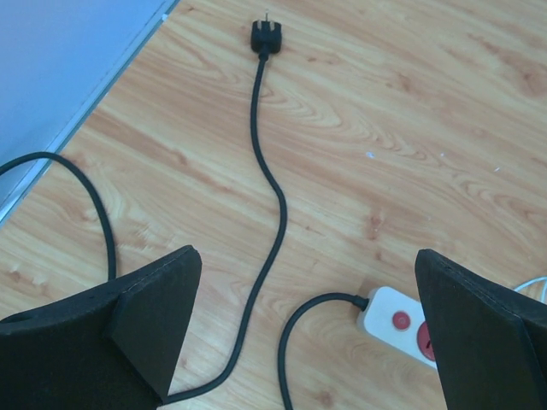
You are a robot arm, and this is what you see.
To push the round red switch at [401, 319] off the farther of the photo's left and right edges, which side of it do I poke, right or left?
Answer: Right
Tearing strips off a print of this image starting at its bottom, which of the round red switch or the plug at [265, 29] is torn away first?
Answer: The round red switch
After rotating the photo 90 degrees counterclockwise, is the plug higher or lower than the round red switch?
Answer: Lower
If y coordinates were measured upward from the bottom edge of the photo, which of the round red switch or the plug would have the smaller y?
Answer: The round red switch
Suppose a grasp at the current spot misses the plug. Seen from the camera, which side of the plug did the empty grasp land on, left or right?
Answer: Right
